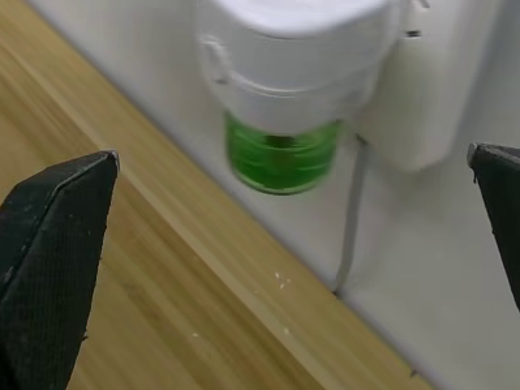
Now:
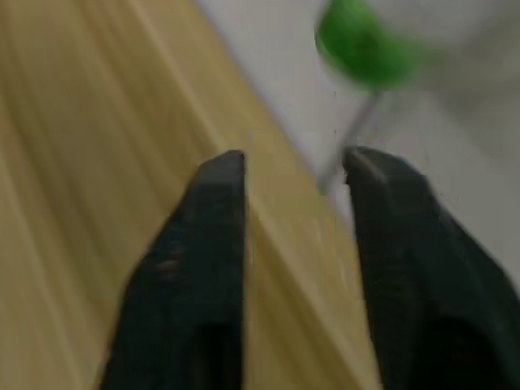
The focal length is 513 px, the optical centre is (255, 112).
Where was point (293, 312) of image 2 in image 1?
[274, 362]
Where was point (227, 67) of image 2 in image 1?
[165, 144]
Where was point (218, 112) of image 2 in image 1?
[165, 189]
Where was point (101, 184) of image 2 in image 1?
hidden
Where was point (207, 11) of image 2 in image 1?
[136, 96]
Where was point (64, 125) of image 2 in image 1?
hidden
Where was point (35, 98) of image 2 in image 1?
out of view
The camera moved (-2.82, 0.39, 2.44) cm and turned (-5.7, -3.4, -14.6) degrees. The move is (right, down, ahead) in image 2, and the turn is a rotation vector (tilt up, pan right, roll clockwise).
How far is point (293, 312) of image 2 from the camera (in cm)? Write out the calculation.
Same point in image 1: (274, 362)
Lens distortion: small
With the camera's turn undone = (274, 362) rotated by (5.7, 3.4, 14.6) degrees = (248, 303)
Parallax in x = 248 - 293 = -45 px
Pixels from centre = 248 - 255 = -7 px
Depth = (focal length * move right - pixels from centre * move ahead) / parallax = (513 * (-2.82) - (-7) * 2.44) / (-45) = (-1446.66 - (-17.08)) / (-45) = -1429.58 / (-45) = 31.8 cm
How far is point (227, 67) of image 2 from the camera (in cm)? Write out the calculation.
Same point in image 1: (165, 144)
Lens distortion: small
With the camera's turn undone = (165, 144) rotated by (5.7, 3.4, 14.6) degrees = (197, 74)
Parallax in x = 197 - 227 = -30 px
Pixels from centre = 197 - 255 = -58 px
Depth = (focal length * move right - pixels from centre * move ahead) / parallax = (513 * (-2.82) - (-58) * 2.44) / (-30) = (-1446.66 - (-141.52)) / (-30) = -1305.14 / (-30) = 43.5 cm
